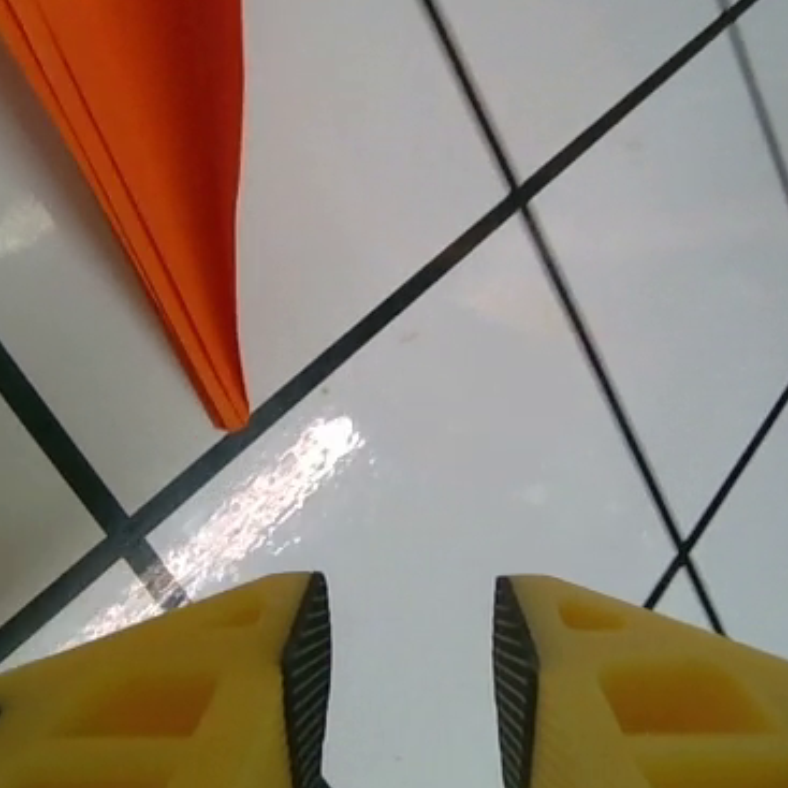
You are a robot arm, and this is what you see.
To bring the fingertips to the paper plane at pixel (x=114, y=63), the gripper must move 1.7 inches to the left, 1.9 inches up and 2.2 inches forward.
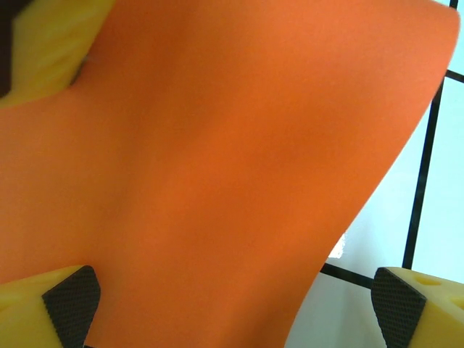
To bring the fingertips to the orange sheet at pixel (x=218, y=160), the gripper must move 0.2 inches to the left, 1.2 inches up and 1.2 inches forward.
